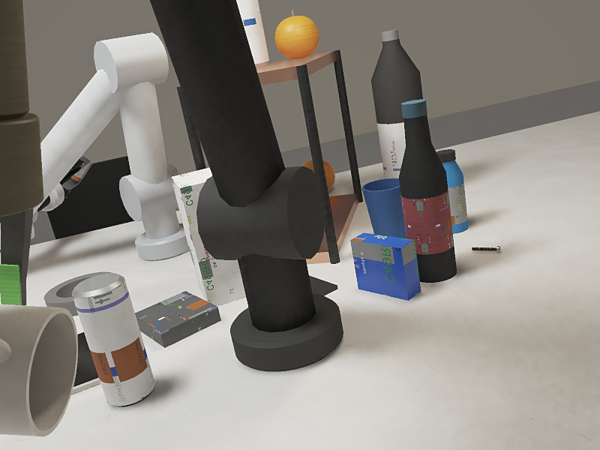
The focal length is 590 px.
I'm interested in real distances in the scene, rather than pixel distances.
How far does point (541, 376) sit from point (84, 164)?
1.065 metres

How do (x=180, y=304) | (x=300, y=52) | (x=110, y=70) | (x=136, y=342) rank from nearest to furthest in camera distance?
1. (x=136, y=342)
2. (x=180, y=304)
3. (x=110, y=70)
4. (x=300, y=52)

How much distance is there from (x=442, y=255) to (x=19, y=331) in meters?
0.554

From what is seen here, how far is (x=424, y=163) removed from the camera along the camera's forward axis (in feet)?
2.391

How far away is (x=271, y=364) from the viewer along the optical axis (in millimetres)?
627

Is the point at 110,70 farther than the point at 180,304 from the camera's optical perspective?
Yes

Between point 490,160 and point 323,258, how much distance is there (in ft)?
1.923

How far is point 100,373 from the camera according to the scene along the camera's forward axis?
2.006ft

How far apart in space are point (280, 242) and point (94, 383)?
28.1 centimetres

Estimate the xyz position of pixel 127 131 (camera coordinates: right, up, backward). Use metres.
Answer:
(-0.289, 0.156, -0.990)

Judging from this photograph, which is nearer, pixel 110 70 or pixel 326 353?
pixel 326 353

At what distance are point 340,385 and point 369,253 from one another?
0.213m

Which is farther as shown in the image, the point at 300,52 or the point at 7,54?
the point at 300,52

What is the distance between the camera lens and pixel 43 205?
1.170 metres

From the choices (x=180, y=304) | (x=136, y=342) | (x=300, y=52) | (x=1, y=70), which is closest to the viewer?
(x=1, y=70)

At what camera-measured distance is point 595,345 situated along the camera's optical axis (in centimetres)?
57.5

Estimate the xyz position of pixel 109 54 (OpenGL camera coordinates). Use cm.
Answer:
(-29.3, 26.2, -91.0)

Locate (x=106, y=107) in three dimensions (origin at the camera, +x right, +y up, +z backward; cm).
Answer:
(-31.4, 19.1, -96.4)

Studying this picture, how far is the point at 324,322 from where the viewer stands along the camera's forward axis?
2.115ft

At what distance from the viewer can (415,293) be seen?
74.4cm

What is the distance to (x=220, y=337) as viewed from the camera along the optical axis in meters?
0.731

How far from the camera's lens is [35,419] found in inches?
13.83

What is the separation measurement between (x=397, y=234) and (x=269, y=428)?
0.444 meters
